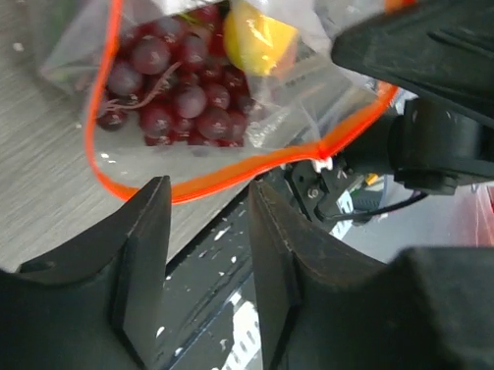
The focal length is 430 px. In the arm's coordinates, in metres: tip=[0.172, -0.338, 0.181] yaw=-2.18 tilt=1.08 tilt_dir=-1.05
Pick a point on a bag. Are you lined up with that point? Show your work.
Bag: at (195, 41)
Where the gripper would land if lowered vertically: (51, 173)
Offset right in the picture ≈ 0.058 m
Offset up in the picture ≈ 0.079 m
Picture right, in the arm's axes = (cos(yaw), sin(yaw)) = (cos(-2.18), sin(-2.18)) = (-0.572, -0.820)
Picture up, in the arm's axes = (-sin(yaw), cos(yaw)) = (0.820, -0.572)
Move = offset right · picture right + offset up · picture up = 0.058 · (-0.572, -0.820) + 0.079 · (0.820, -0.572) = (0.032, -0.093) m
Target = tip + move = (0.172, -0.338) + (0.032, -0.093) = (0.204, -0.431) m
Distance to move = √(0.032² + (-0.093)²) = 0.098 m
Lined up (within 0.02 m)? 0.098 ≥ 0.02, so no
